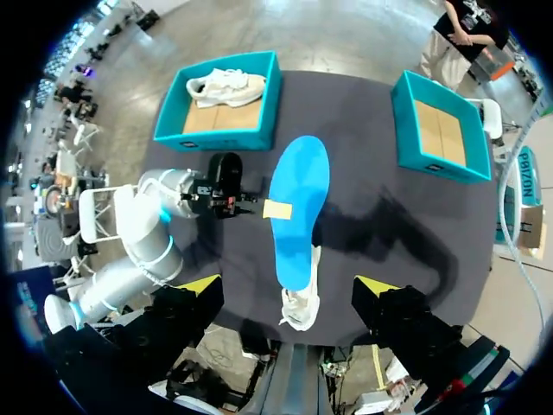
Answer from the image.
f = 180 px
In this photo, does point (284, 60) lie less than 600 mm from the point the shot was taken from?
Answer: no
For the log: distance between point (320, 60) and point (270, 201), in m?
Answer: Looks like 1.782 m.
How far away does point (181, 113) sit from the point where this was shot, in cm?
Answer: I'd estimate 51.8 cm.
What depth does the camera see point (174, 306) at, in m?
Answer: Its depth is about 0.059 m.
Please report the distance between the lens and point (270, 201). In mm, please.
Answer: Somewhere near 262 mm.
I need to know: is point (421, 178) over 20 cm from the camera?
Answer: yes
